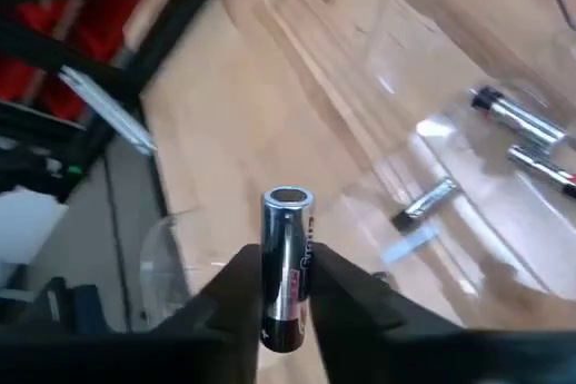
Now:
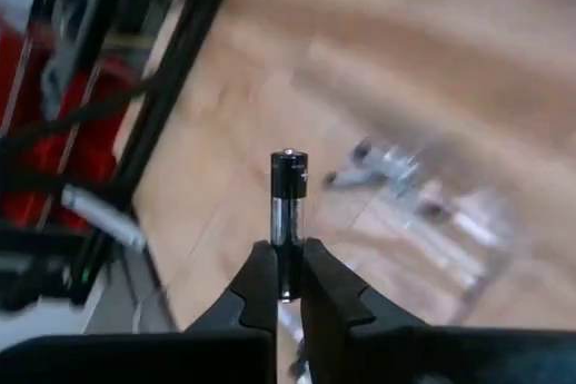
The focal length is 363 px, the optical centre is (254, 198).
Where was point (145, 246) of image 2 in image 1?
[151, 153]
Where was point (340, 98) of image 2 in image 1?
[461, 20]
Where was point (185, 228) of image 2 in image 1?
[205, 143]
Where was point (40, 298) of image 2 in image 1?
[18, 189]
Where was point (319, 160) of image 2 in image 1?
[409, 96]
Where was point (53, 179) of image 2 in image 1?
[54, 51]
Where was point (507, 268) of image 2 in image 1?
out of view
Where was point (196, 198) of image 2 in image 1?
[225, 111]
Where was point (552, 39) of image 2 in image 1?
out of view
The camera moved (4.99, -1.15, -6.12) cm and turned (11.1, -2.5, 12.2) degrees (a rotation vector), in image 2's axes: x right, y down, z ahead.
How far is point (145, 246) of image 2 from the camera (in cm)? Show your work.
In image 1: (151, 153)
Lens distortion: small
Without the rotation = (151, 153) rotated by (-11.1, 2.5, -12.2) degrees = (168, 244)
Shift in x = 168 - 145 = 23 px
Pixels from centre = 168 - 254 = -86 px
Depth = (focal length * move right - pixels from centre * move ahead) / shift = (363 * 4.99 - (-86) * (-6.12)) / 23 = (1811.37 - 526.32) / 23 = 1285.05 / 23 = 55.9 cm
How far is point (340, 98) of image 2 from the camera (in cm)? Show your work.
In image 1: (461, 20)
Lens distortion: small
Without the rotation = (461, 20) rotated by (-11.1, 2.5, -12.2) degrees = (431, 59)
Shift in x = 431 - 340 = 91 px
Pixels from centre = 431 - 254 = 177 px
Depth = (focal length * move right - pixels from centre * move ahead) / shift = (363 * 4.99 - 177 * (-6.12)) / 91 = (1811.37 - (-1083.24)) / 91 = 2894.61 / 91 = 31.8 cm
